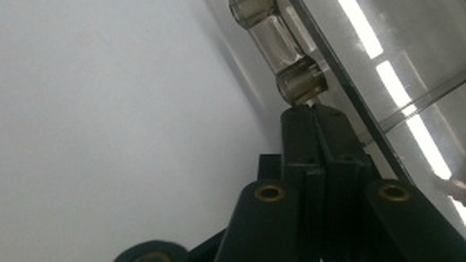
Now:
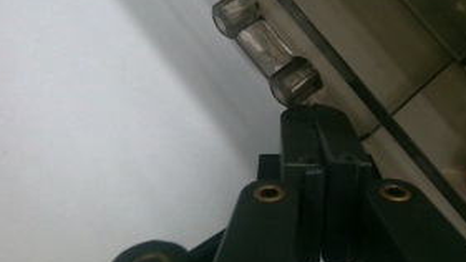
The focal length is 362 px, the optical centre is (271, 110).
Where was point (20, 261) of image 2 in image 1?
[220, 96]
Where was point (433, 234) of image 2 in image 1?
on the gripper
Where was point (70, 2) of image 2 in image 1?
out of view
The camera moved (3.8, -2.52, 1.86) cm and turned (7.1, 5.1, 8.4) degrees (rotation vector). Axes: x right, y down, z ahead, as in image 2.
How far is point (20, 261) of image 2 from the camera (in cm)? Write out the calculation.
In image 1: (220, 96)
Lens distortion: small
With the camera's turn undone = (220, 96) rotated by (-7.1, -5.1, -8.4) degrees = (188, 151)
Parallax in x = 188 - 20 = 168 px
Pixels from centre = 188 - 271 = -83 px
Depth = (focal length * move right - pixels from centre * move ahead) / parallax = (362 * 3.8 - (-83) * 1.86) / 168 = (1375.6 - (-154.38)) / 168 = 1529.98 / 168 = 9.1 cm
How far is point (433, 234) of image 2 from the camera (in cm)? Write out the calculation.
In image 1: it moves with the camera, so can't triangulate
Depth ~ 5.3 cm
